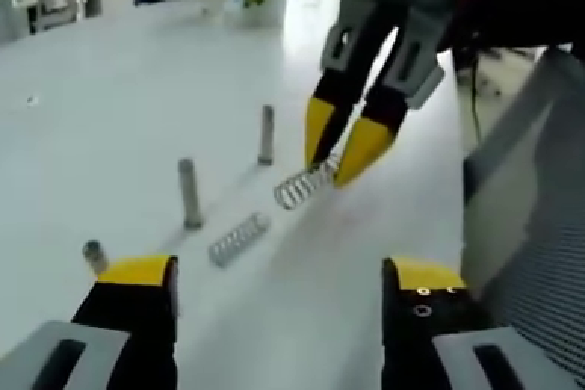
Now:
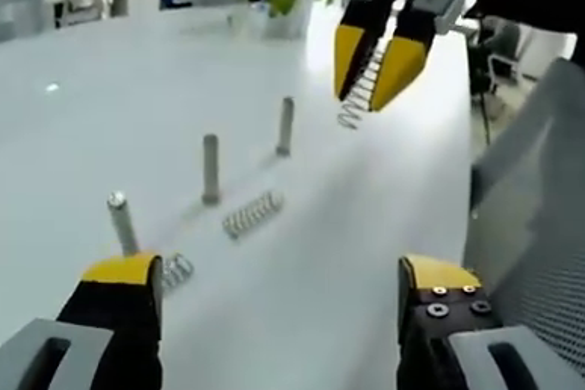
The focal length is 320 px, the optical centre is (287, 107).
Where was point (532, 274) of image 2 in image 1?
[531, 284]
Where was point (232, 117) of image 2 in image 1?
[210, 124]
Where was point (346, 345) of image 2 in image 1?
[345, 371]
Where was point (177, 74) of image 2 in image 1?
[152, 78]
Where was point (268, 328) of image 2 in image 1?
[264, 360]
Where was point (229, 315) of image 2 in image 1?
[223, 349]
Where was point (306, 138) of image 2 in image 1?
[288, 144]
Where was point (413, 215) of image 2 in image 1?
[406, 222]
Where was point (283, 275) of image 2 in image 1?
[275, 302]
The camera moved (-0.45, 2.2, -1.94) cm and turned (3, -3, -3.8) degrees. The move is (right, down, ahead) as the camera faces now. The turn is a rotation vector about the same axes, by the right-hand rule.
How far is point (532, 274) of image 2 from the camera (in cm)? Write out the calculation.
Same point in image 1: (531, 284)
Lens distortion: too large to triangulate
Depth ≈ 14.1 cm
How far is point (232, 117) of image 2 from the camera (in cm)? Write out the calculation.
Same point in image 1: (210, 124)
Lens distortion: small
With the camera's turn undone = (210, 124) rotated by (-3, 3, 3.8) degrees = (226, 136)
Shift in y = 136 - 117 = 19 px
Pixels from centre = 136 - 107 = 29 px
Depth = (focal length · move down - pixels from centre · move ahead) / shift = (320 · 2.2 - 29 · (-1.94)) / 19 = (704 - (-56.26)) / 19 = 760.26 / 19 = 40.0 cm
